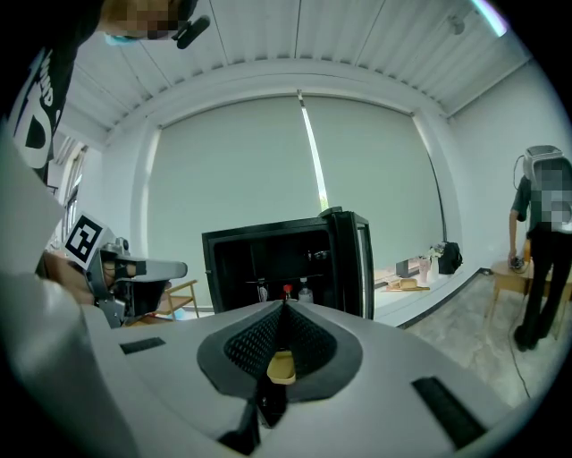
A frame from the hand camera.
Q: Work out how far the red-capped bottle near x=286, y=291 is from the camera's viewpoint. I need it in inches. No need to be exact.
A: 17 in
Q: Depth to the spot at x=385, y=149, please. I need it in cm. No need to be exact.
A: 121 cm
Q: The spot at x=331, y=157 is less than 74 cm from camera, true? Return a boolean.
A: False
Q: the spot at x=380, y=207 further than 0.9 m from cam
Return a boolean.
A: True
